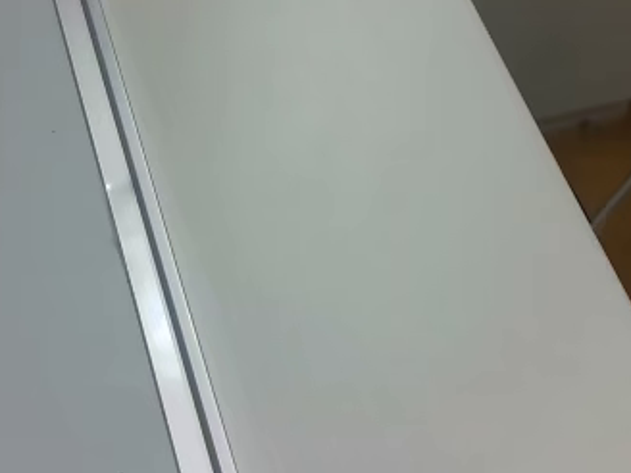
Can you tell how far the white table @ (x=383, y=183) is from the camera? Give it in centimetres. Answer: 42.8
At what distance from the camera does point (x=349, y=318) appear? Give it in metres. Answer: 0.396
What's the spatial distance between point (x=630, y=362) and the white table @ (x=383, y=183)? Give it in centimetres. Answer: 10.4
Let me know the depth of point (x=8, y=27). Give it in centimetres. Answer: 45.8
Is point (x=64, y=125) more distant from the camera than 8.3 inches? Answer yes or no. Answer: Yes
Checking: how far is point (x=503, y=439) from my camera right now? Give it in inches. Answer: 14.8
